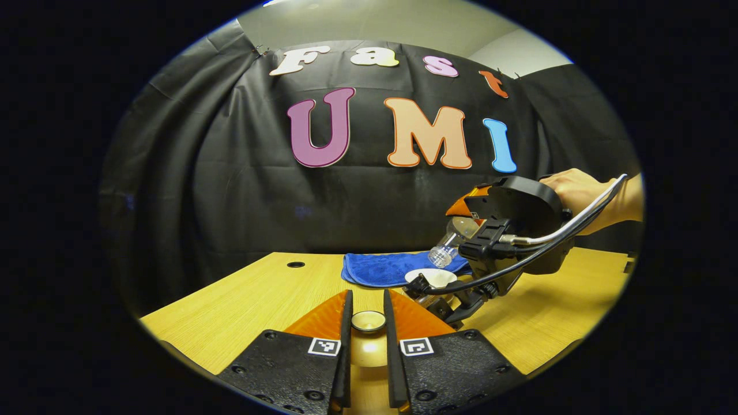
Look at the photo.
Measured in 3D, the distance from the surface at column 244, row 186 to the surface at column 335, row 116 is 42.5 centimeters.
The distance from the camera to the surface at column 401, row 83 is 58.2 centimeters.
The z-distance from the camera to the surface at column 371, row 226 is 61.8 centimeters.
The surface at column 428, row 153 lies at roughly 59.2 centimeters from the camera.
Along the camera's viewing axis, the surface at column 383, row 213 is 61.3 centimeters out.
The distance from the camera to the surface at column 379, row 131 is 58.5 centimeters.
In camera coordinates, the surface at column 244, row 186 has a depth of 55.8 centimeters.
